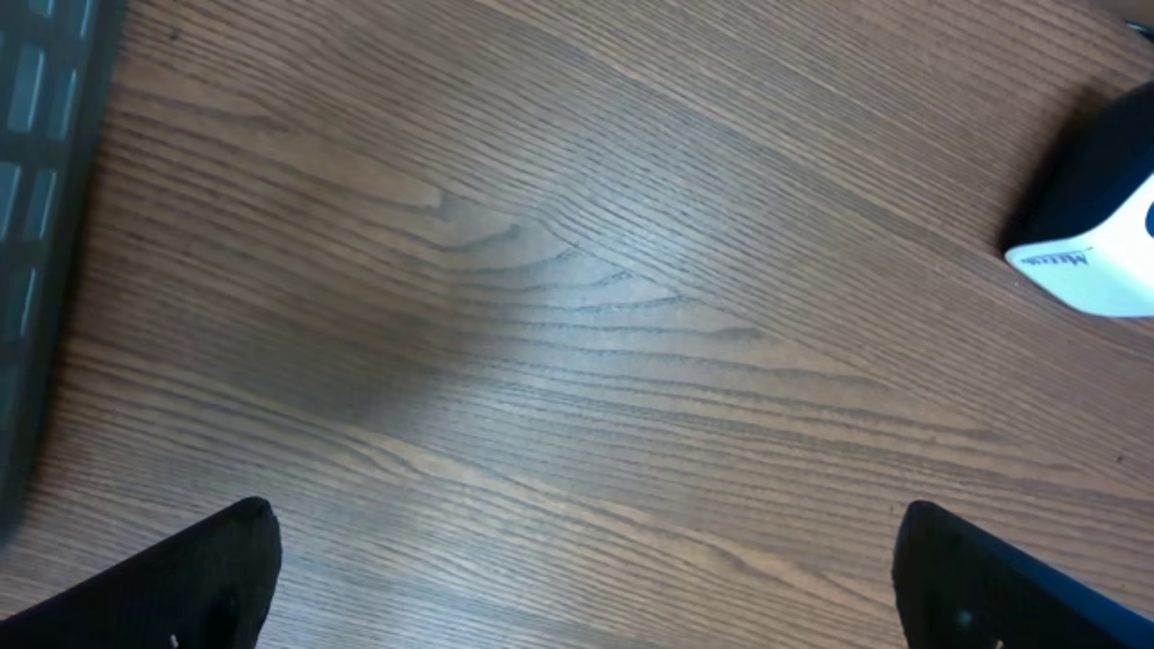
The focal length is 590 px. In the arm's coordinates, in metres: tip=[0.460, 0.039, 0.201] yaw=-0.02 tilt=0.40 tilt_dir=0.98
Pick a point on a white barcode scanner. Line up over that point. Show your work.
White barcode scanner: at (1079, 251)
Where the gripper would land: (485, 342)
Offset right in the picture ≈ 0.309 m
Offset up in the picture ≈ 0.051 m
Picture right, in the arm's axes = (cos(yaw), sin(yaw)) = (cos(-0.02), sin(-0.02)) = (1.000, -0.020)
Picture up, in the arm's axes = (-sin(yaw), cos(yaw)) = (0.020, 1.000)
Move = offset right × picture right + offset up × picture up = 0.309 × (1.000, -0.020) + 0.051 × (0.020, 1.000) = (0.310, 0.045) m
Goal = tip + move = (0.460, 0.039) + (0.310, 0.045) = (0.770, 0.084) m
Distance to move = √(0.310² + 0.045²) = 0.313 m
Lined up already (within 0.02 m)? 0.313 ≥ 0.02, so no
